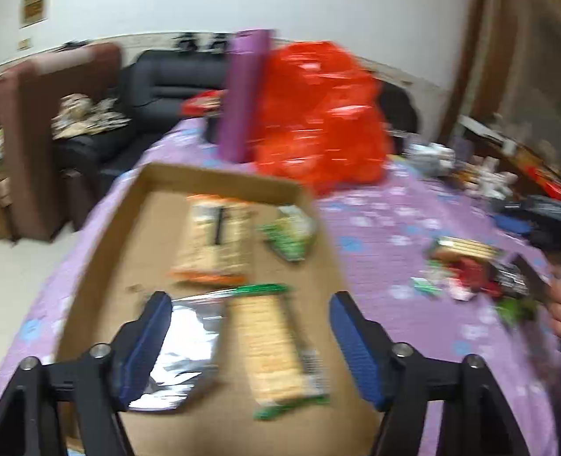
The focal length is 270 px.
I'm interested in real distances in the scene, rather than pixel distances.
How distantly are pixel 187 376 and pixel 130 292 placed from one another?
0.316 ft

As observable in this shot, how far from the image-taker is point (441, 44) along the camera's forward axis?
4.472 ft

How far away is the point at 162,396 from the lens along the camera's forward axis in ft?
0.425

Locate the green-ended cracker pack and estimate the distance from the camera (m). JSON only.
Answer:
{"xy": [275, 354], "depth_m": 0.171}

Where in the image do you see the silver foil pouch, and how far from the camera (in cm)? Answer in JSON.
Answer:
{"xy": [182, 354], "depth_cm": 15.1}

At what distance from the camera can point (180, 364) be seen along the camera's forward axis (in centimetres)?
14.5

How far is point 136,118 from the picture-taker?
1.282 metres

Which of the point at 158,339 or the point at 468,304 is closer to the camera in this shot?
the point at 158,339

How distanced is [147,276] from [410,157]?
627 mm

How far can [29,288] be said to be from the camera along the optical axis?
0.829 meters

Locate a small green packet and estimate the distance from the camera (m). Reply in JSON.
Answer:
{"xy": [290, 233], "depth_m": 0.278}

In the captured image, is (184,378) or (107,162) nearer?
(184,378)

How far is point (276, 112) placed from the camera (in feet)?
1.442

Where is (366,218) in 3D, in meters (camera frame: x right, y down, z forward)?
(0.123, -0.012, 0.373)

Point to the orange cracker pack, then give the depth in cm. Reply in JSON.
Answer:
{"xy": [215, 239], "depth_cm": 24.1}

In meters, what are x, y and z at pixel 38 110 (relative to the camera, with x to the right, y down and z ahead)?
(-1.018, -0.509, 0.721)

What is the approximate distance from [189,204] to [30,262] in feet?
4.324

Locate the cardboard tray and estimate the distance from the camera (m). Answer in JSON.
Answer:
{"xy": [218, 175], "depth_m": 0.318}

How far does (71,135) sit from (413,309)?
4.326 feet

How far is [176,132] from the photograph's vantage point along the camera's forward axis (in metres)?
0.475

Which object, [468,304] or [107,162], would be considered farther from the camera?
[107,162]

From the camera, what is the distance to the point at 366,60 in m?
1.494
